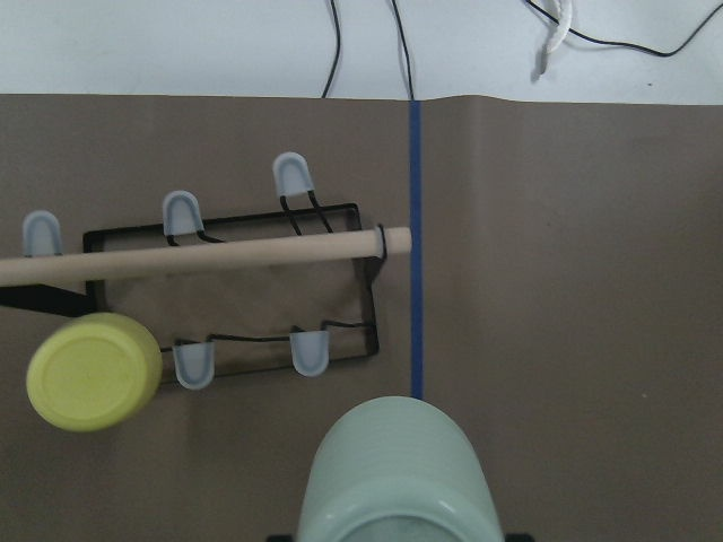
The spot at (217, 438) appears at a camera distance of 0.42 metres.
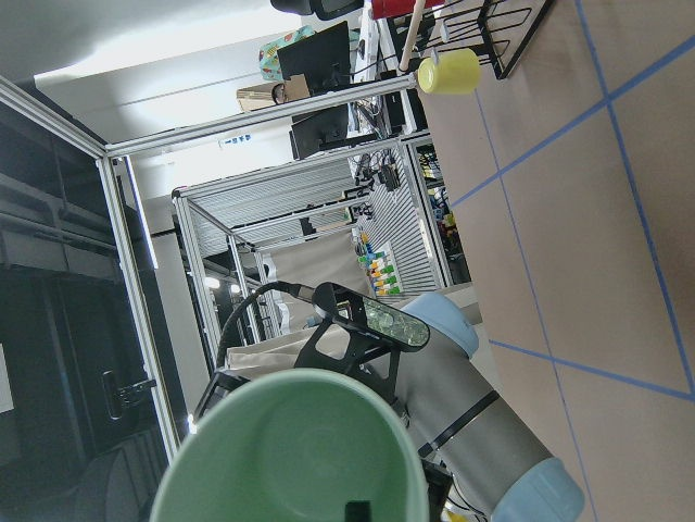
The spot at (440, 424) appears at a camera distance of 0.40 metres.
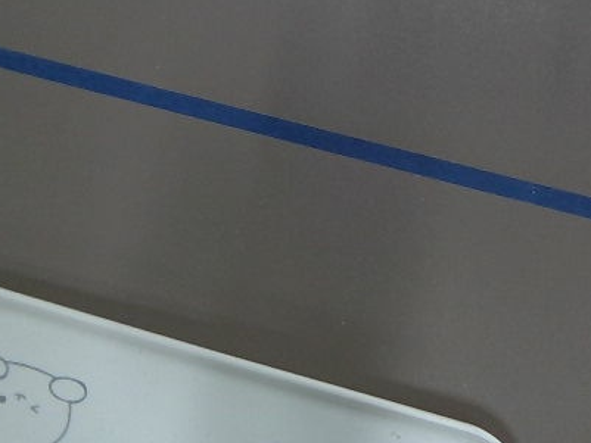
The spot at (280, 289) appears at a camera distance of 0.34 metres.
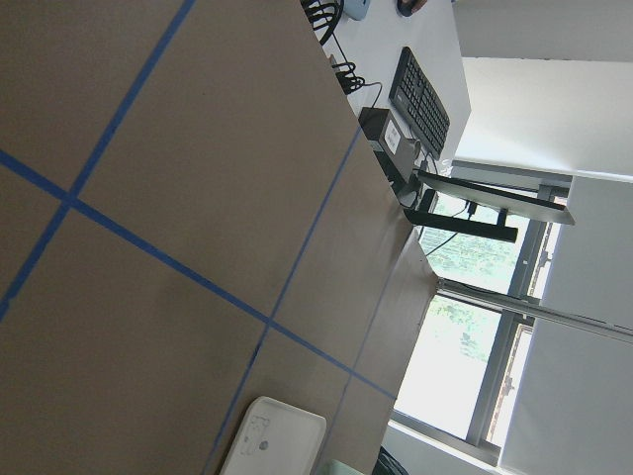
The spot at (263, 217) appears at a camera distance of 0.68 metres.
